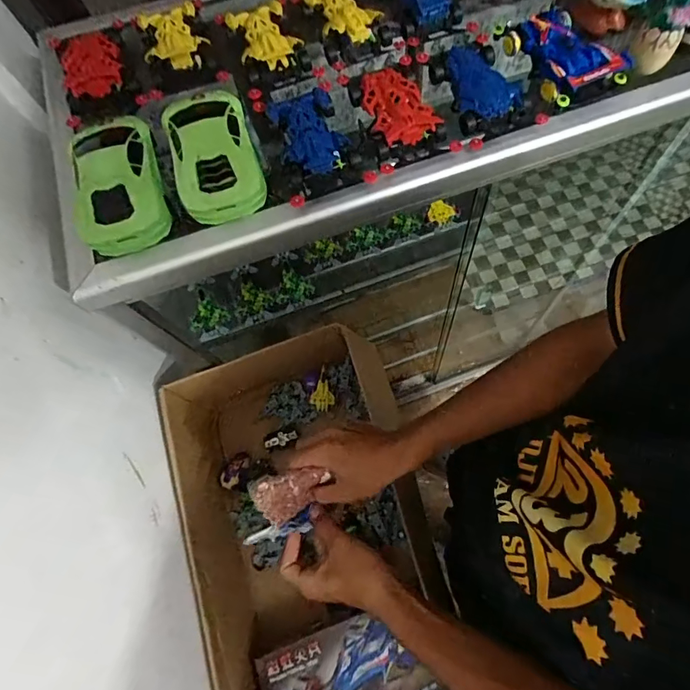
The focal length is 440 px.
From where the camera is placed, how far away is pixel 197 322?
68.4 cm

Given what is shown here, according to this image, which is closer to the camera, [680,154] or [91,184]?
[91,184]

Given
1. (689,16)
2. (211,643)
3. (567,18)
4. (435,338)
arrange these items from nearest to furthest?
(689,16) → (567,18) → (211,643) → (435,338)

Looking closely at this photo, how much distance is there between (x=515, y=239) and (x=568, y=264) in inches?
8.42

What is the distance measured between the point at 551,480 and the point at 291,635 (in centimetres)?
54.2

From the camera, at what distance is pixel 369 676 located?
0.59 metres

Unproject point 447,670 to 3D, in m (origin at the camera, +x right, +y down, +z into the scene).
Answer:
(0.091, 0.277, 0.384)

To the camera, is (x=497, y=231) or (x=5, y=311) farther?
(x=497, y=231)

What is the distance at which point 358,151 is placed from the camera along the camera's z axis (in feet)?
1.43

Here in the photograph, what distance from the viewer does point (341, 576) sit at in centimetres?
45.9

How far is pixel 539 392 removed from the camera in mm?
408

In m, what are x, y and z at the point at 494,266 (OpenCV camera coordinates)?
(0.555, -0.291, 1.551)

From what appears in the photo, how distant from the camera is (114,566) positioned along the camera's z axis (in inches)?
19.43

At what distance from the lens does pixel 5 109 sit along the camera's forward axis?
608 mm

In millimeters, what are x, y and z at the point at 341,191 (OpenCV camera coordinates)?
(0, -155, 435)

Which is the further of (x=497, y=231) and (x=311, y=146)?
(x=497, y=231)

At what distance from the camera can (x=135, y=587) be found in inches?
20.09

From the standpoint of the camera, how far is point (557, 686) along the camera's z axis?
1.152 feet

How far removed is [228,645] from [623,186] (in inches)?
72.08

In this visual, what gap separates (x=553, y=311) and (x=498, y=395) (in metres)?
0.87

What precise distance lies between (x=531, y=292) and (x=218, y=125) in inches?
52.52

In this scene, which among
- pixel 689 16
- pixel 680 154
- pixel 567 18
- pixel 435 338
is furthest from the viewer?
pixel 680 154

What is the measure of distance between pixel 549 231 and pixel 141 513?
5.157ft
